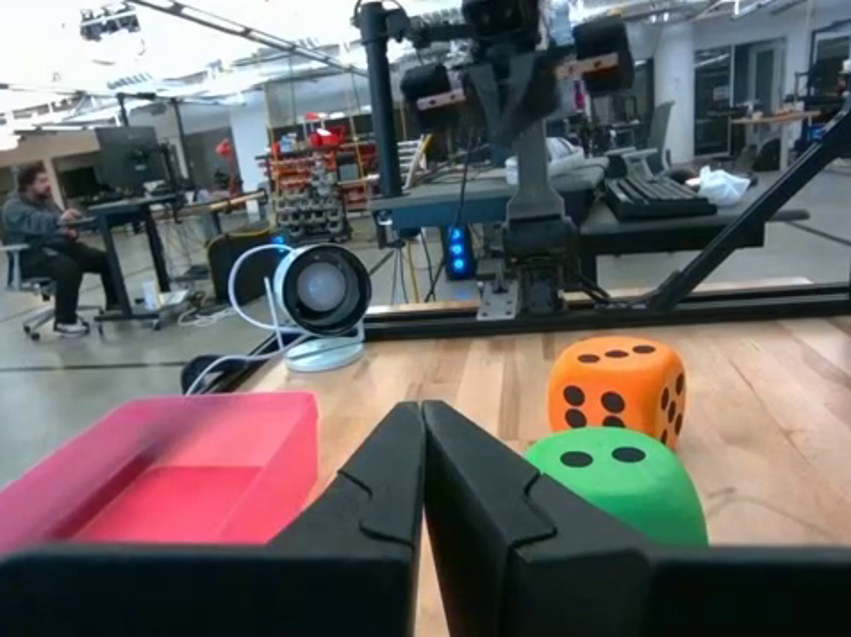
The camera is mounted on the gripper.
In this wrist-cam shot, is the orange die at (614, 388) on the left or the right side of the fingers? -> Right.
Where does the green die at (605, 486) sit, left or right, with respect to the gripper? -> Right.
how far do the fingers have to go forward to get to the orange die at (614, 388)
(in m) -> 0.268 m.
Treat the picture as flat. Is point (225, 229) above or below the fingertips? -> Above.
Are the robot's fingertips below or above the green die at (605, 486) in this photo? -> Above.
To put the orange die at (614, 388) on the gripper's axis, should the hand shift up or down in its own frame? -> Down.
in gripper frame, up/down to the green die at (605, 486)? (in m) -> 0.117 m down.
